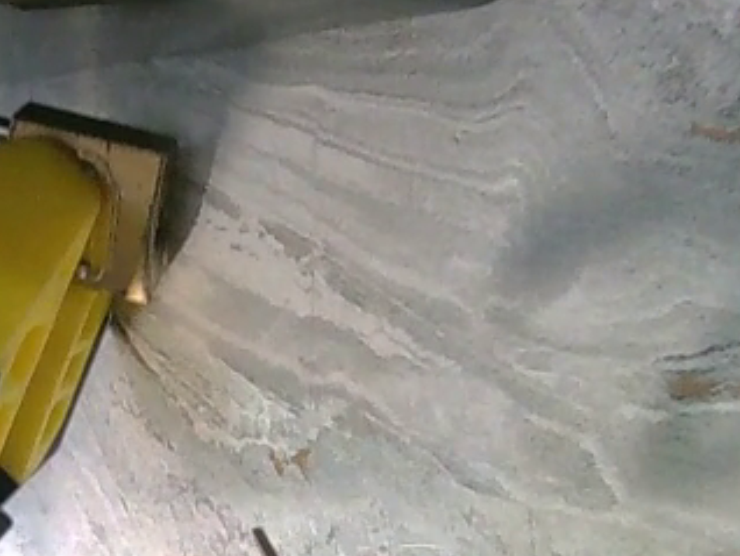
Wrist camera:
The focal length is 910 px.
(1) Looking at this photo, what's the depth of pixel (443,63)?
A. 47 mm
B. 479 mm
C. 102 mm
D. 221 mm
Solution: C. 102 mm
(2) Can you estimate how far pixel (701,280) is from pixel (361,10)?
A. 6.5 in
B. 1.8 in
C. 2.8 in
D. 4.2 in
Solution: B. 1.8 in
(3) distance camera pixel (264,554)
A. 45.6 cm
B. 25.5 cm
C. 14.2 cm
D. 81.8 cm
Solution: C. 14.2 cm
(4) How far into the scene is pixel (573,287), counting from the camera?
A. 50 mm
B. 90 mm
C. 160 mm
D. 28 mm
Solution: B. 90 mm
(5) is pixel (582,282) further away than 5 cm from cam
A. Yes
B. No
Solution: A. Yes
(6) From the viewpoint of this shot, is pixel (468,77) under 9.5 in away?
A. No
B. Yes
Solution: B. Yes
